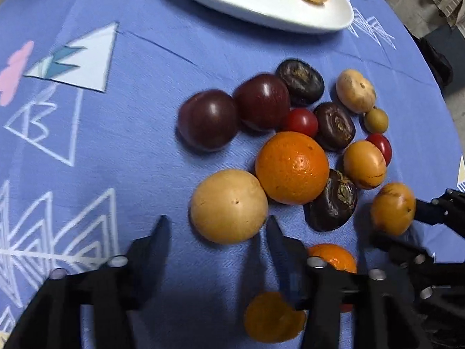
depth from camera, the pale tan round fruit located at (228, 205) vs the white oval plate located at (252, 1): closer
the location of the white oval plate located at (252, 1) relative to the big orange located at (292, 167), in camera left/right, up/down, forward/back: 0.001 m left, 0.185 m up and 0.078 m forward
